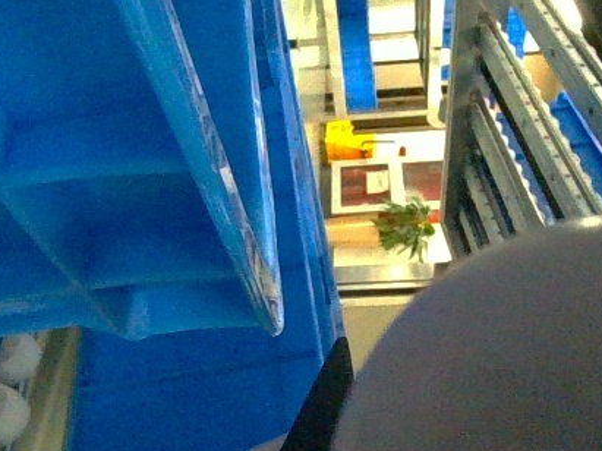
The camera sees pixel x=525, y=189 at a depth of 98.1 cm.
The real-world distance between pixel x=467, y=337 and pixel x=374, y=437 is approximately 1.6 cm.
Of pixel x=467, y=337 and pixel x=579, y=180, the one farther from the camera is pixel x=579, y=180.
From the lens, pixel x=429, y=413 is about 6.3 cm away.
Pixel x=385, y=397 is at a depth of 6.8 cm.
